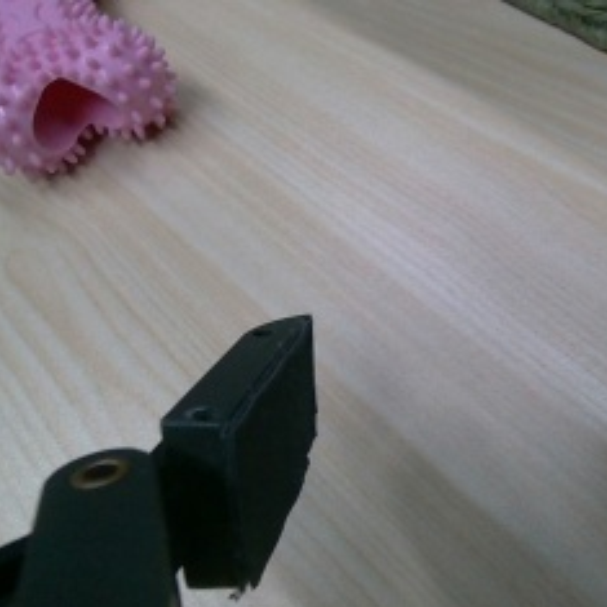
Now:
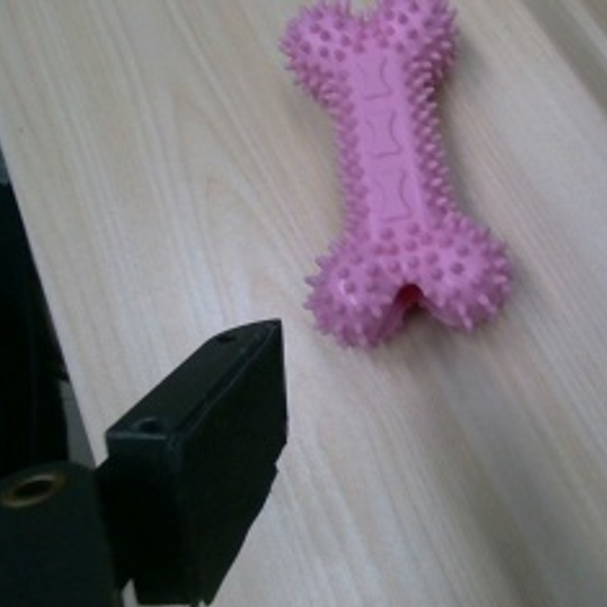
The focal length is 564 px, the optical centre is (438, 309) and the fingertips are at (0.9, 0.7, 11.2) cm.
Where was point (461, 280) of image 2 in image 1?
[115, 71]
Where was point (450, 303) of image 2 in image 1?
[108, 91]
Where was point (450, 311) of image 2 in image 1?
[111, 97]
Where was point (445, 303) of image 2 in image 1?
[102, 90]
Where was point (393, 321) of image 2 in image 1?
[61, 133]
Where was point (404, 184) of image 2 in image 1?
[39, 9]
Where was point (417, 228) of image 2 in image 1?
[52, 32]
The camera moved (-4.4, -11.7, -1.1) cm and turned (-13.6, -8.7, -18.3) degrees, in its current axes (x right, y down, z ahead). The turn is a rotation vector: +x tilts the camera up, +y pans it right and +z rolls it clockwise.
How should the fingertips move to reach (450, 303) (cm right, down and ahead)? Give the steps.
In image 1: (108, 91)
Lens distortion: small
Corrected for the turn = (108, 91) rotated by (13.6, 8.7, 18.3) degrees = (285, -150)
Disparity in y = -150 − 303 = -453 px
Pixels from centre = -150 − 309 = -459 px
Depth = (focal length × move down − pixels from centre × move ahead) ÷ disparity = (564 × (-11.7) − (-459) × (-1.1)) ÷ (-453) = (-6598.8 − 504.9) ÷ (-453) = -7103.7 ÷ (-453) = 15.7 cm
Right of the camera = (x − centre x) × depth ÷ focal length = (450 − 438) × 15.7 ÷ 564 = 0.3 cm
Down from the camera = (y − centre y) × depth ÷ focal length = (303 − 309) × 15.7 ÷ 564 = -0.2 cm
From the fingertips = (right, down, depth) − fingertips = (0.3, -0.2, 15.7) − (0.9, 0.7, 11.2) = (-0.6, -0.9, 4.5) cm
Between the fingers? no
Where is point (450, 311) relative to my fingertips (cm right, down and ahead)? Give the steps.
In image 1: (111, 97)
Lens distortion: small
Corrected for the turn = (111, 97) rotated by (13.6, 8.7, 18.3) degrees = (286, -142)
Disparity in y = -142 − 311 = -453 px
Pixels from centre = -142 − 309 = -451 px
Depth = (focal length × move down − pixels from centre × move ahead) ÷ disparity = (564 × (-11.7) − (-451) × (-1.1)) ÷ (-453) = (-6598.8 − 496.1) ÷ (-453) = -7094.9 ÷ (-453) = 15.7 cm
Right of the camera = (x − centre x) × depth ÷ focal length = (450 − 438) × 15.7 ÷ 564 = 0.3 cm
Down from the camera = (y − centre y) × depth ÷ focal length = (311 − 309) × 15.7 ÷ 564 = 0.1 cm
From the fingertips = (right, down, depth) − fingertips = (0.3, 0.1, 15.7) − (0.9, 0.7, 11.2) = (-0.6, -0.6, 4.5) cm
Between the fingers? no
